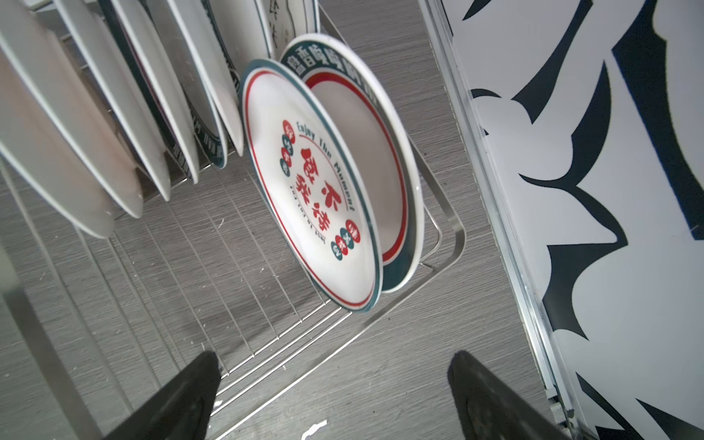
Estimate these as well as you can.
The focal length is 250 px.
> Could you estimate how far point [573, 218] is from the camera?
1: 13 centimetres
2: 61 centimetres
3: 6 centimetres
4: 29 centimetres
4: 29 centimetres
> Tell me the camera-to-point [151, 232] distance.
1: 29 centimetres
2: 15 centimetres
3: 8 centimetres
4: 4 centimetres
1: 29 centimetres
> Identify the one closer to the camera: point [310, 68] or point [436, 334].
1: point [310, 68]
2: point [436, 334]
1: point [310, 68]
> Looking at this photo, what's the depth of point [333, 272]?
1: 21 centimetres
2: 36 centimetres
1: 21 centimetres
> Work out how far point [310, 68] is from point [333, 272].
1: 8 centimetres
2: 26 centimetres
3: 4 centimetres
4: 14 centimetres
4: 14 centimetres
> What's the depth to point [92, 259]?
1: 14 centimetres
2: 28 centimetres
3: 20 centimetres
2: 28 centimetres
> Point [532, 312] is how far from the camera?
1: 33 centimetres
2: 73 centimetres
1: 33 centimetres
